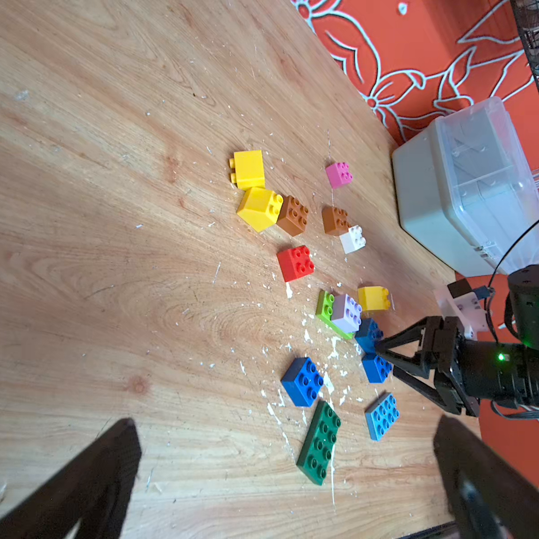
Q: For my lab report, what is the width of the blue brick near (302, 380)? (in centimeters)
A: 3.7 cm
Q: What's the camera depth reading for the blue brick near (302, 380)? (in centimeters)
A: 28.9 cm
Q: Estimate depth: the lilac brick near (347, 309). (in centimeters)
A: 36.0 cm
